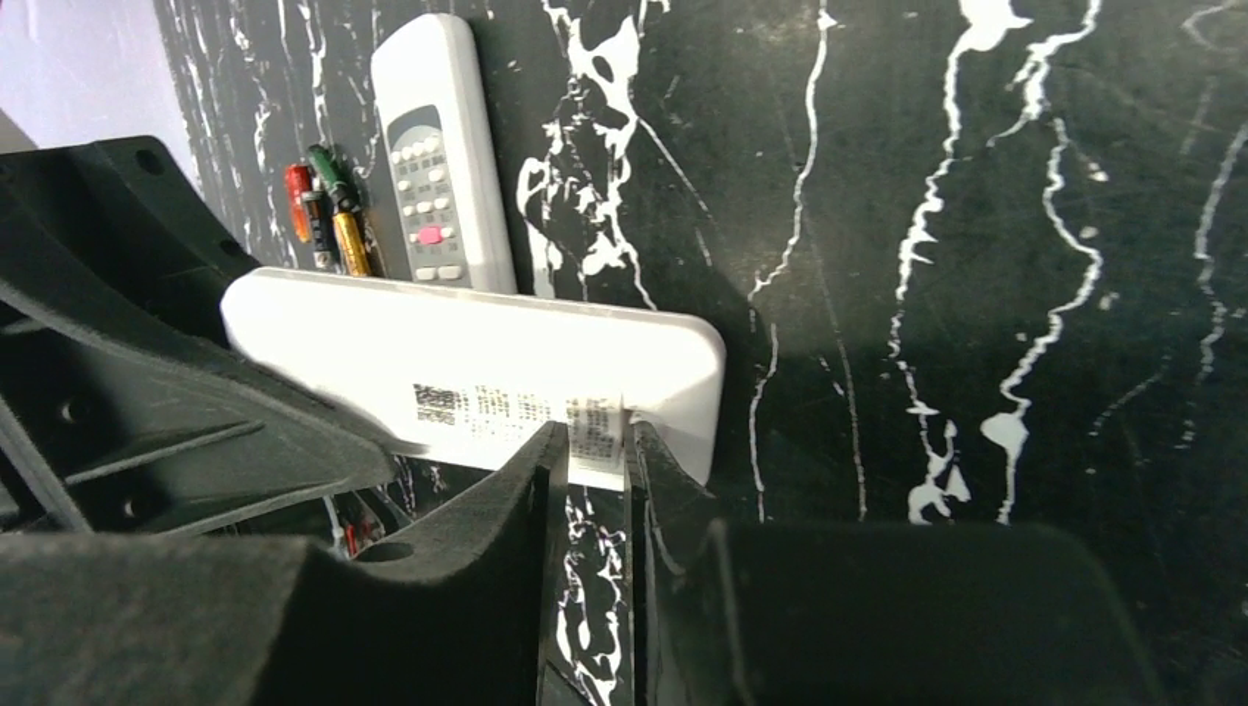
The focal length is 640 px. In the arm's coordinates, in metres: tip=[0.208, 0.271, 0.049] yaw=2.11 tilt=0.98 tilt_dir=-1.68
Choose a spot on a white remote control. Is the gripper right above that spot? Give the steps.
White remote control: pixel (427, 72)
Where the gripper would land: (599, 432)
Offset right in the picture ≈ -0.103 m
Offset up in the picture ≈ 0.085 m
Picture right, in the arm's axes = (cos(yaw), sin(yaw)) = (cos(2.11), sin(2.11)) = (-0.513, 0.858)
Picture up, in the arm's axes = (-sin(yaw), cos(yaw)) = (-0.858, -0.513)
Move = offset right × picture right + offset up × picture up = -0.103 × (-0.513, 0.858) + 0.085 × (-0.858, -0.513) = (-0.020, -0.132) m
New position = tip + move = (0.208, 0.271) + (-0.020, -0.132) = (0.188, 0.139) m
Length of the move = √((-0.020)² + (-0.132)²) = 0.134 m
Lined up (within 0.02 m)? 0.134 ≥ 0.02, so no
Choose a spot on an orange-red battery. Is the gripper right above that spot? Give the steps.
Orange-red battery: pixel (296, 172)
Where the gripper would land: (599, 432)
Offset right in the picture ≈ -0.293 m
Offset up in the picture ≈ 0.045 m
Picture right, in the arm's axes = (cos(yaw), sin(yaw)) = (cos(2.11), sin(2.11)) = (-0.513, 0.858)
Picture up, in the arm's axes = (-sin(yaw), cos(yaw)) = (-0.858, -0.513)
Move = offset right × picture right + offset up × picture up = -0.293 × (-0.513, 0.858) + 0.045 × (-0.858, -0.513) = (0.112, -0.274) m
New position = tip + move = (0.208, 0.271) + (0.112, -0.274) = (0.320, -0.003) m
Length of the move = √(0.112² + (-0.274)²) = 0.296 m
Lined up (within 0.02 m)? 0.296 ≥ 0.02, so no
